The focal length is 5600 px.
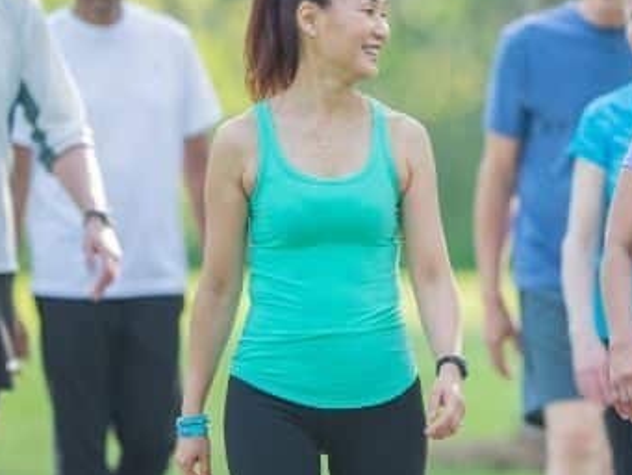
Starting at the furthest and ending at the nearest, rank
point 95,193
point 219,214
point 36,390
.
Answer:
point 36,390 → point 95,193 → point 219,214

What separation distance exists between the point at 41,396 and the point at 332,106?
88.8ft

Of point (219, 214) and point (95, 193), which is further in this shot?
point (95, 193)

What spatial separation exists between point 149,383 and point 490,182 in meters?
1.19

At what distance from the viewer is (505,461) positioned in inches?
1123

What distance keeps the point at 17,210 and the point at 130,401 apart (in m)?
0.68

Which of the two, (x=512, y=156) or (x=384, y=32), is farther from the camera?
(x=512, y=156)

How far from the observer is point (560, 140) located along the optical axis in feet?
54.1

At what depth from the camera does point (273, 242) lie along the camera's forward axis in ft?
37.4

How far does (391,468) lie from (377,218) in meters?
0.53

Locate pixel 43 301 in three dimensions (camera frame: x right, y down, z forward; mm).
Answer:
(-809, 190, 16647)

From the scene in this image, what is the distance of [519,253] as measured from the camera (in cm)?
1649

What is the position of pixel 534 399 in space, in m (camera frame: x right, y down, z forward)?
(0.64, 0.48, 16.41)

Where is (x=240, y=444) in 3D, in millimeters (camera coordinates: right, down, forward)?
(-155, 420, 11394)

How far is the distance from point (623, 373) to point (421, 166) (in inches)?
24.7

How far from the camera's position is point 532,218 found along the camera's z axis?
16413mm

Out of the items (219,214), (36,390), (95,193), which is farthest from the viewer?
(36,390)

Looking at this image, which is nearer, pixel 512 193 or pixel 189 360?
pixel 189 360

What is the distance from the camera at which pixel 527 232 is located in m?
16.4

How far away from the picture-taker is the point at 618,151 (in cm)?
1430

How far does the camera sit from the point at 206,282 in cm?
1158

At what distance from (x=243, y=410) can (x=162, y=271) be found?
17.6 feet

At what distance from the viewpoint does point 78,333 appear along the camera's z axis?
16565mm
